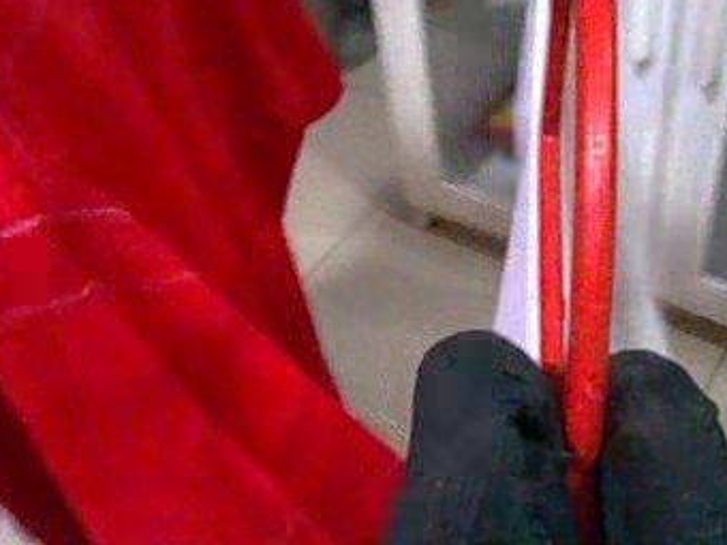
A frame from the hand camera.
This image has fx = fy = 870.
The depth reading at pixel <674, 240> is 92.3 cm.
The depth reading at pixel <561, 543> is 6.4 cm.
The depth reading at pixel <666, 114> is 82.9 cm.
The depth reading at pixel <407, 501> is 7.0 cm.
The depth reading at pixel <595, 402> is 7.9 cm.
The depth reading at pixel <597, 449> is 7.9 cm.
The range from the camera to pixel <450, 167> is 112.2 cm.
